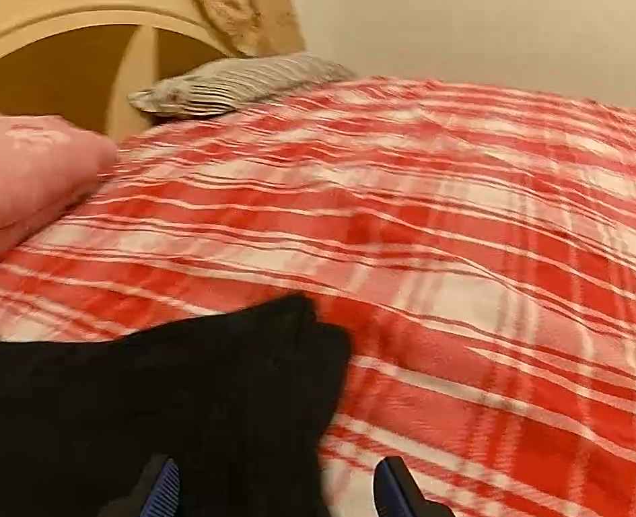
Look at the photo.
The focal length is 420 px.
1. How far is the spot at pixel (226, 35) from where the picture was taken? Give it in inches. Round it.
49
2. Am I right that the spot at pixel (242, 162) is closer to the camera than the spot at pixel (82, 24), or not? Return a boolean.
True
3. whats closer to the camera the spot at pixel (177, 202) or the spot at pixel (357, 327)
spot at pixel (357, 327)
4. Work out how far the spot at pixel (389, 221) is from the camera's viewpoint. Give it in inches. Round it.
14
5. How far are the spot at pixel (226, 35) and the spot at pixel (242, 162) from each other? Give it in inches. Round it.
38
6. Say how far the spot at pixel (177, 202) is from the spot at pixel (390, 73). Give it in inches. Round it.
59
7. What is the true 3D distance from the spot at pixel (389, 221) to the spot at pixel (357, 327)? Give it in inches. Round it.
5
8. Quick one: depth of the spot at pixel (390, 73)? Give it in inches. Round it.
66
